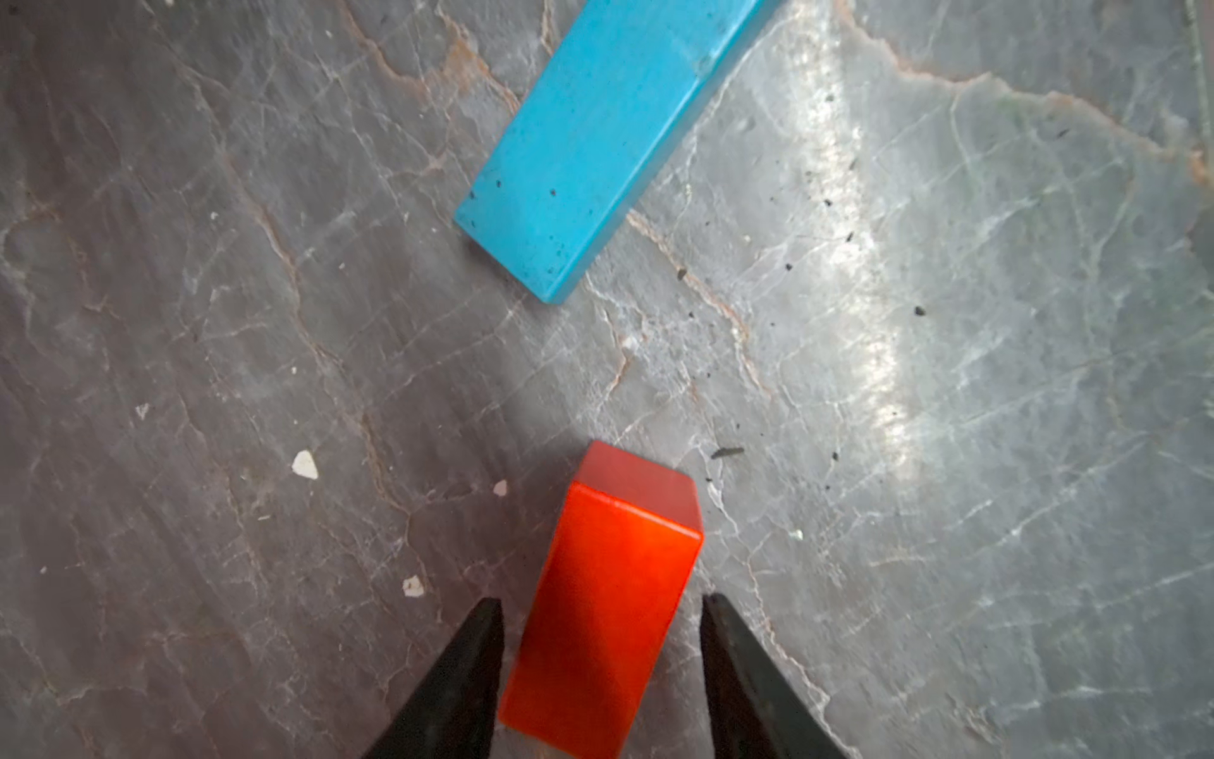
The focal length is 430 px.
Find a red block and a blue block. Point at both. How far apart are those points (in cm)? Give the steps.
Red block: at (630, 528), depth ≈ 8.6 cm
Blue block: at (638, 67), depth ≈ 8.8 cm
Gap across the image ≈ 8.9 cm
Depth gap = 8.8 - 8.6 = 0.2 cm
Straight-line distance = √(gap across the image² + depth gap²) = √(8.9² + 0.2²) = 8.9 cm
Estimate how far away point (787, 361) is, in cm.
10.6
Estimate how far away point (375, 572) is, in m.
0.13
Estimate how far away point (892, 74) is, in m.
0.09
